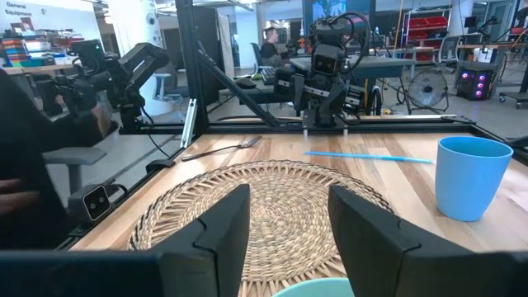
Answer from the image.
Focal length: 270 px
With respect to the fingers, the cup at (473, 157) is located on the right.
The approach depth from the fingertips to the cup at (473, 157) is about 20.5cm.
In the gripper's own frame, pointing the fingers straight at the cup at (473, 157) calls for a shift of 24.3cm right and 6.8cm down.
